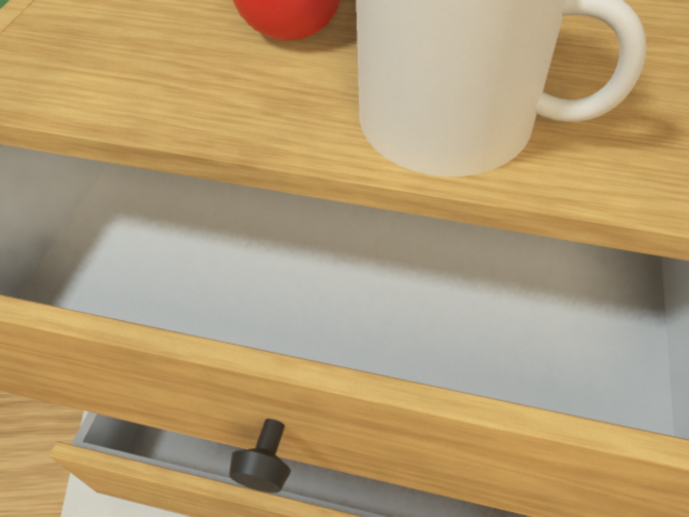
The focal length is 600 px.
1. Is point 196,442 farther from the camera than the mug at 474,77, or is it the other way around? Answer in a sentence.
Point 196,442 is farther.
2. is point 169,485 closer than 70 centimeters to the camera
Yes
3. Camera-wise, point 204,196 or point 172,509, which is closer? Answer in a sentence.
It looks like point 204,196 is nearer.
4. How far is point 387,512 from me, looking through this camera? A rough figure will do. Tell me briefly.
53 centimeters from the camera.
5. Figure out whether point 416,397 or point 67,418 is nearer the camera. Tell me briefly.
Looks like point 416,397.
6. Quick check: how far is the mug at 474,77 from point 204,196? A rough figure will do. Tell me briefly.
Somewhere around 25 centimeters.
